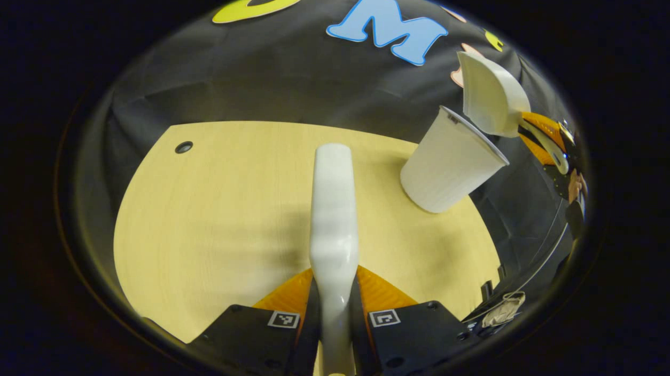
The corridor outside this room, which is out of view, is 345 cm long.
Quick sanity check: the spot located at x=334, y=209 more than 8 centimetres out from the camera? Yes
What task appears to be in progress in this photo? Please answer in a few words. Emptying a scoop into a container
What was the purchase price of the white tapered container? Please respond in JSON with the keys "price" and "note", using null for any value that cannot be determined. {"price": null, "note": "The price cannot be determined from the photo."}
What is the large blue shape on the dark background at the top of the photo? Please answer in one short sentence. It is a blue letter M.
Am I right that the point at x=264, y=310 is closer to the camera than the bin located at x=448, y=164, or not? Yes
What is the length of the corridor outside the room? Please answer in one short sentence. The corridor is 345 cm long.
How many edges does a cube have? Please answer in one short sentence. A cube has twelve edges.
